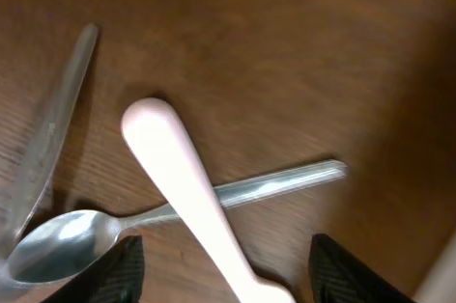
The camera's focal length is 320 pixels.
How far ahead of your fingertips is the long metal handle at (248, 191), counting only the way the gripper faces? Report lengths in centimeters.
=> 4.4
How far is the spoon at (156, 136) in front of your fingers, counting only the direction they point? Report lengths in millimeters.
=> 45
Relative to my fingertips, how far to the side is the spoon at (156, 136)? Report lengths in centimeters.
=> 2.9 to the left
